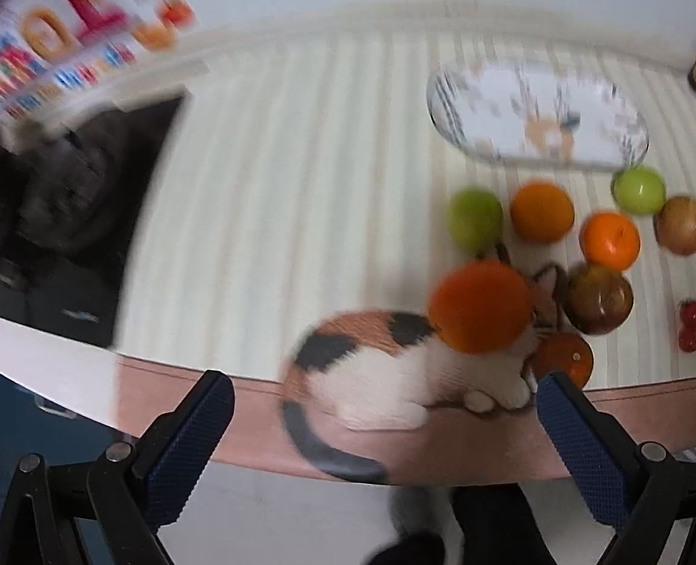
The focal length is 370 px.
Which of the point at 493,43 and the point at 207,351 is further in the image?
the point at 493,43

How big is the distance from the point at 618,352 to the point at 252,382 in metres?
0.331

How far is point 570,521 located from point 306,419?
40.86 inches

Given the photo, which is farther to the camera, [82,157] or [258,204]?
[82,157]

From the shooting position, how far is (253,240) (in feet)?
1.174

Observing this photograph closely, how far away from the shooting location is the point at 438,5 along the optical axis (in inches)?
14.13

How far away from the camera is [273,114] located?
0.406 m

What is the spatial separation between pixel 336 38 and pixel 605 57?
38.3cm

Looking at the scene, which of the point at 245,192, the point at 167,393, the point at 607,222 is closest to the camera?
the point at 607,222

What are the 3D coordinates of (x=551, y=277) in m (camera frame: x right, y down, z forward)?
(0.180, -0.003, 0.292)

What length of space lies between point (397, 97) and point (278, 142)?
5.71 inches

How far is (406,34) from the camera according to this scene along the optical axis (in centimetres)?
40.5

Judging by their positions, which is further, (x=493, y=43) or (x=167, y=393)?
(x=493, y=43)

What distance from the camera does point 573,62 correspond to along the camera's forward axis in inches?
14.09

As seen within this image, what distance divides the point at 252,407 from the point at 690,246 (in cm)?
44.9

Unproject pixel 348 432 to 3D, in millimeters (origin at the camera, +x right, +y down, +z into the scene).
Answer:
(-2, 124, 289)

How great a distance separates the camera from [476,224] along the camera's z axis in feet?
0.971

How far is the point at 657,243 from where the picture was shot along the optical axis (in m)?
0.276

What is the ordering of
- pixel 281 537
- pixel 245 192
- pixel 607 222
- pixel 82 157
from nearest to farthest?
pixel 607 222 → pixel 245 192 → pixel 82 157 → pixel 281 537

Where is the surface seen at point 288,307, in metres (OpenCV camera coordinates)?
(-0.054, 0.022, 0.331)

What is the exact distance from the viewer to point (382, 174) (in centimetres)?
35.3

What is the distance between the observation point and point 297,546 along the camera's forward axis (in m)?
0.922

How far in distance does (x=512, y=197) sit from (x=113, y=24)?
61.9 centimetres
